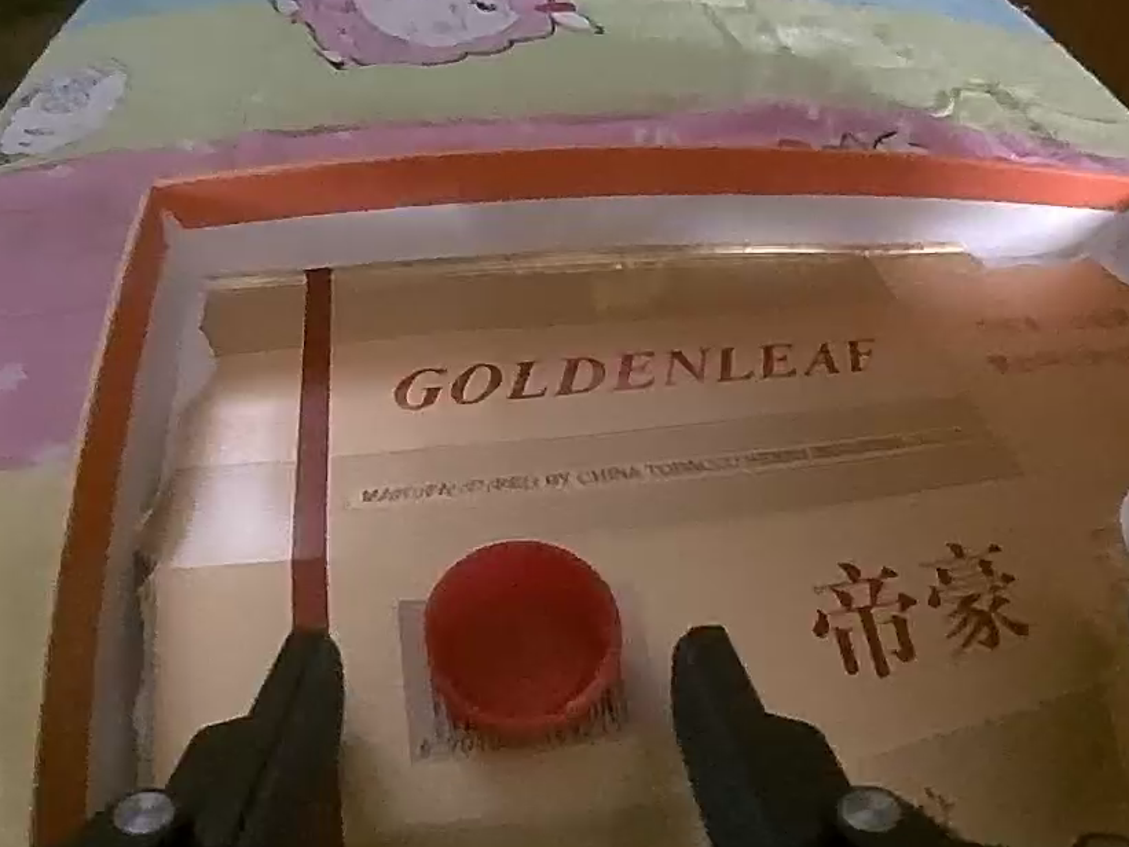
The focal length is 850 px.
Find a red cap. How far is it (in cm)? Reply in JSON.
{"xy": [520, 638], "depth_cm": 12.9}
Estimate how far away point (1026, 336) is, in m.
0.199
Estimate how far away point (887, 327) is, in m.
0.198
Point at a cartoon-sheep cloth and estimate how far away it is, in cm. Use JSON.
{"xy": [454, 18], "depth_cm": 31.3}
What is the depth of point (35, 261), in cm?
20.8
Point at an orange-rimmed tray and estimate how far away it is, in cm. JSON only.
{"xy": [110, 459], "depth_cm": 14.1}
